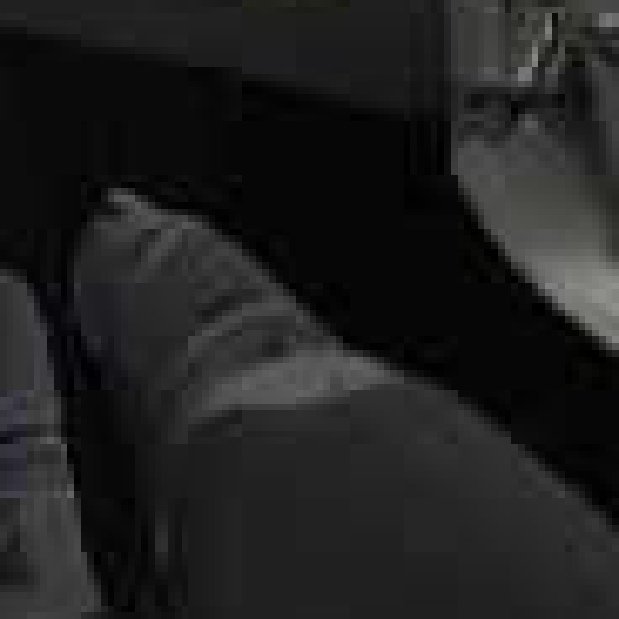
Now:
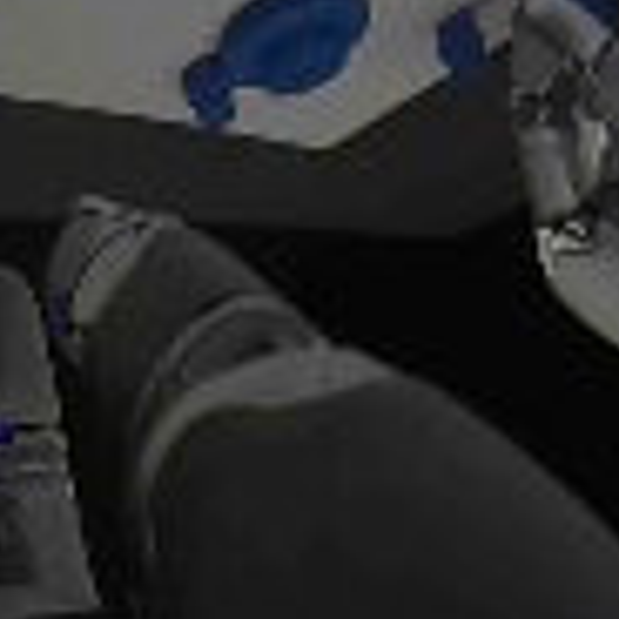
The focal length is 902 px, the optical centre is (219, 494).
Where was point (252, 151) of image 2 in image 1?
out of view
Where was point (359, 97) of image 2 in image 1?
out of view
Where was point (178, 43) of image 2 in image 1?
out of view
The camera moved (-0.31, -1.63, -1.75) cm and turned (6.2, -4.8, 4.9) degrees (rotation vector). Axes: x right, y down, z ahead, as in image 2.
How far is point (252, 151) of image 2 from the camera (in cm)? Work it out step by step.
Match in image 1: out of view, so can't triangulate
Depth by eye ≈ 48.0 cm
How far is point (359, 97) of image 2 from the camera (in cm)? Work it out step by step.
Match in image 1: out of view, so can't triangulate
Depth by eye ≈ 44.6 cm
